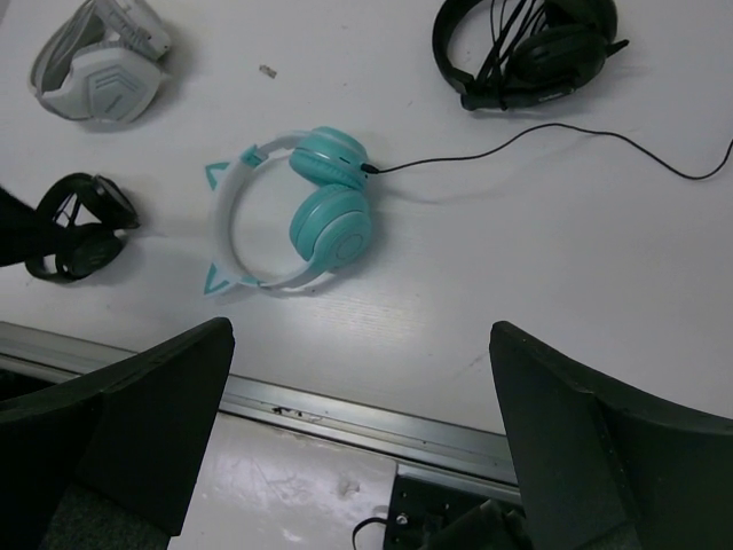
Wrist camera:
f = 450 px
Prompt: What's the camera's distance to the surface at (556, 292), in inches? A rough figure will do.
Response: I'd estimate 17 in.

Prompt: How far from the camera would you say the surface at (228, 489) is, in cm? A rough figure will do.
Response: The camera is 46 cm from the surface at (228, 489).

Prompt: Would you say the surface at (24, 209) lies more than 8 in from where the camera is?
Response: Yes

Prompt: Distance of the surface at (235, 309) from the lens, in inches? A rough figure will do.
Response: 20 in or so.

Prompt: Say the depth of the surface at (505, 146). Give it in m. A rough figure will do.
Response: I'd say 0.48 m.

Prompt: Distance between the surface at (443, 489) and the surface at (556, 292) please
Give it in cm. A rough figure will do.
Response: That's roughly 21 cm.

